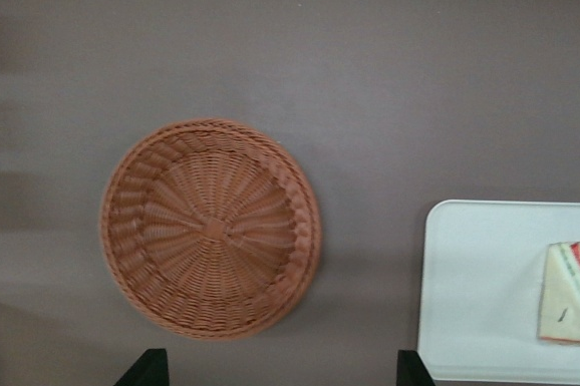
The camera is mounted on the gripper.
Along the gripper's pointing direction, the basket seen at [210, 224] lies ahead of the fingertips by 38.5 centimetres.
The lateral move that lines the hand up with the basket is 13.2 centimetres to the left.
